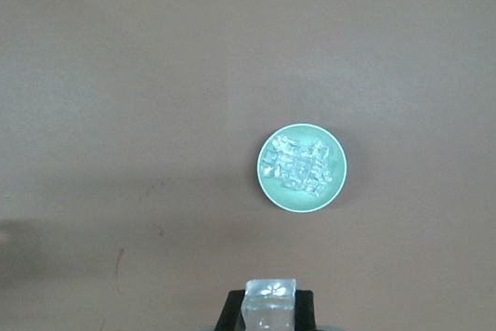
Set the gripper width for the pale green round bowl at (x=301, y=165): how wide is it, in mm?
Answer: 139 mm.
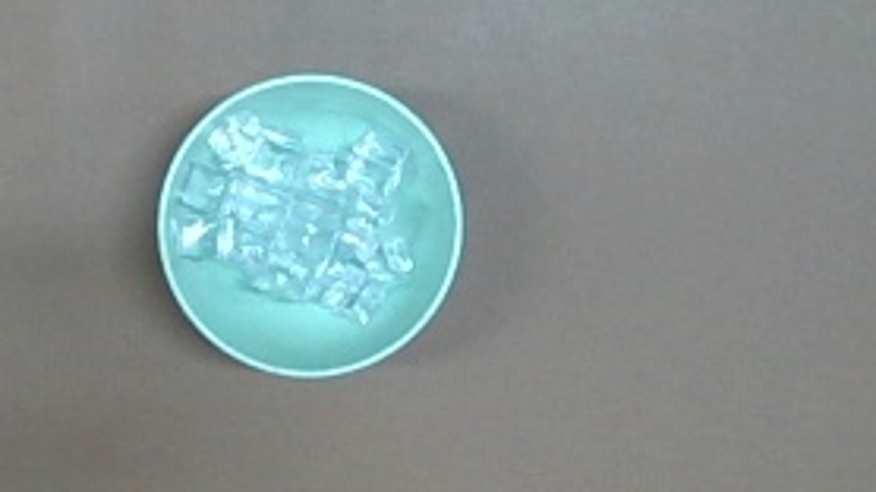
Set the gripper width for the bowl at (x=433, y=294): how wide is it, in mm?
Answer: 140 mm.
